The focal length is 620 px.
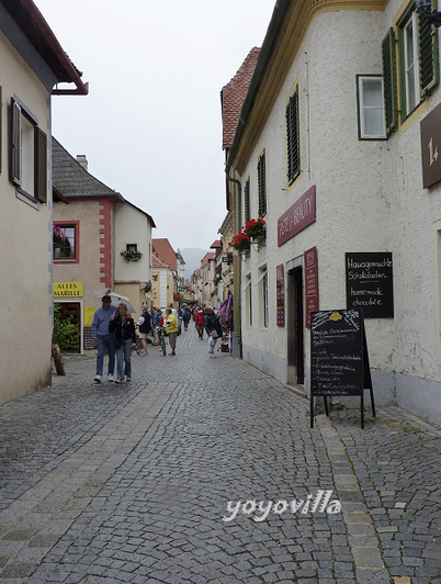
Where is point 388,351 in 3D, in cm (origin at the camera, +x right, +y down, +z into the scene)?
(227, 81, 837)

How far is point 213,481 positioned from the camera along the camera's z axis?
517cm

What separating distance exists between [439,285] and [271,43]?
606 cm

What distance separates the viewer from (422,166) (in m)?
7.13

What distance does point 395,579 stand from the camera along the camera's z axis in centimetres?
327

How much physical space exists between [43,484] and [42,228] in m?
7.41

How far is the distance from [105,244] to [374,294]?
21.8 meters

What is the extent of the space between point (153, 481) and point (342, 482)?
5.17ft

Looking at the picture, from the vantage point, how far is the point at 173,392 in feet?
36.3

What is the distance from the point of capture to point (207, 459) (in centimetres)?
594

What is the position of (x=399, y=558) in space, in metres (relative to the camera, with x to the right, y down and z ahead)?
(1.02, 1.51, 3.52)

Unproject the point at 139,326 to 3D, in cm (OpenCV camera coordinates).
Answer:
(-297, 127, 2282)

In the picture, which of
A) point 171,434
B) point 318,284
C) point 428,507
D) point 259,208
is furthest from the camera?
point 259,208

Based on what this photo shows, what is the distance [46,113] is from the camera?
1216 centimetres

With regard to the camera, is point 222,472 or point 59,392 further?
point 59,392

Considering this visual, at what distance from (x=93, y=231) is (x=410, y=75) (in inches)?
889

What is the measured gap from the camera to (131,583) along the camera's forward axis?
3269 mm

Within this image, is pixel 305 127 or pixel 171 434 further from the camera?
pixel 305 127

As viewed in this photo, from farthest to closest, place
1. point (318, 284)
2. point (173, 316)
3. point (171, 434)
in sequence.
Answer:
point (173, 316) > point (318, 284) > point (171, 434)

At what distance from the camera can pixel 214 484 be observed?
16.6 ft

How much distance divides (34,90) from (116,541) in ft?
31.2

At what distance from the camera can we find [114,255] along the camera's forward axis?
102ft

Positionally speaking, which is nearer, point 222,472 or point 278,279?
point 222,472
